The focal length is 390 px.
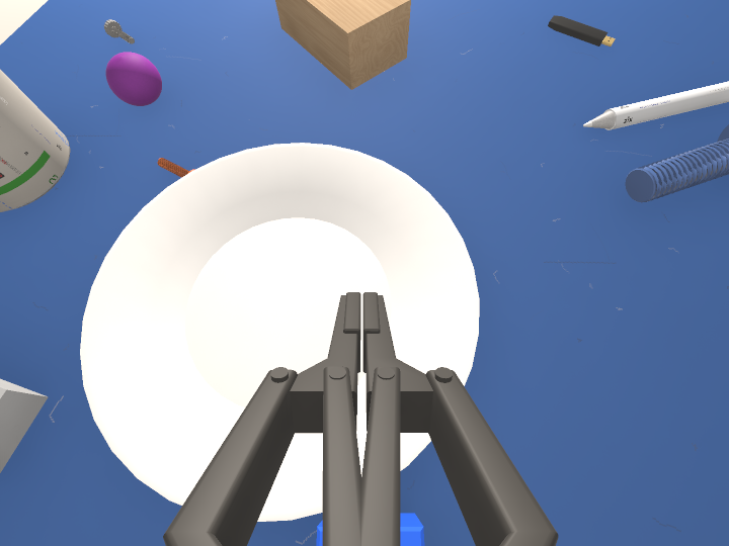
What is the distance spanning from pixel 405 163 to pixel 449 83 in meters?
0.08

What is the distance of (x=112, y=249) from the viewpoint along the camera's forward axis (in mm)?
206

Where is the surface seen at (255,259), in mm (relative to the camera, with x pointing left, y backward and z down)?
(61, -220, -8)

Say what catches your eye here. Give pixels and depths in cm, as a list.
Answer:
- marker (661,107): 25.0 cm
- plug (580,31): 29.2 cm
- block (349,34): 24.4 cm
- bolt (173,167): 24.4 cm
- ball (134,79): 25.4 cm
- plate (263,304): 20.9 cm

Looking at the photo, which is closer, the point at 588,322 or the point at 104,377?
the point at 104,377

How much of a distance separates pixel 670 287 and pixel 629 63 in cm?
17.9

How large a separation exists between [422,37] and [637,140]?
0.17 m

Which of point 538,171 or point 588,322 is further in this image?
point 538,171

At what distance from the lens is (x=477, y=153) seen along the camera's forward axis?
25.3 centimetres

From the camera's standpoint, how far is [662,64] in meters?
0.28

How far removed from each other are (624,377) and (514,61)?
23.0 centimetres

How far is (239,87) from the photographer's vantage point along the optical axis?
0.935 feet

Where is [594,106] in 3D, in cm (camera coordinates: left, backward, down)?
(-15.8, -26.8, -11.4)

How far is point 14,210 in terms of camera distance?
244mm

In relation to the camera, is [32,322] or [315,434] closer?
[315,434]

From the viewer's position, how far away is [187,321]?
206 mm

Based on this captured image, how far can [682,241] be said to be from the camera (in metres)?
0.22

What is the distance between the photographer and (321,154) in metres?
0.23
